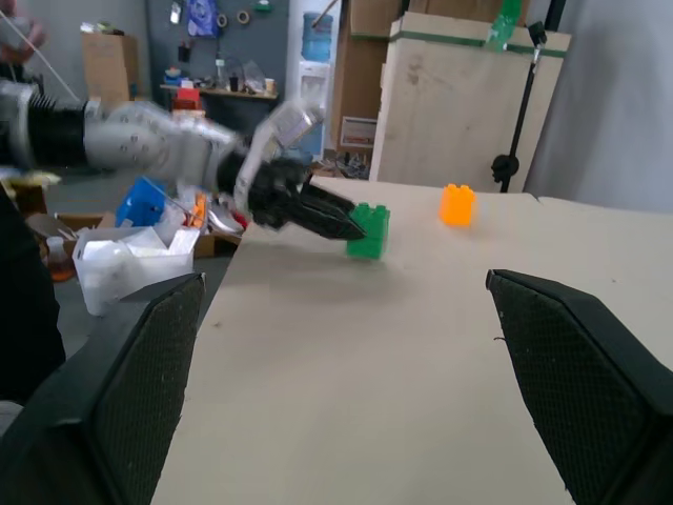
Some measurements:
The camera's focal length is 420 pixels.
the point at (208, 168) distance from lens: 37 centimetres.
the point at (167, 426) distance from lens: 8 centimetres.
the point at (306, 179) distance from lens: 38 centimetres.
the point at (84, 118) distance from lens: 35 centimetres.
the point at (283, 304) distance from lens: 32 centimetres.
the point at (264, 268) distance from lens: 37 centimetres.
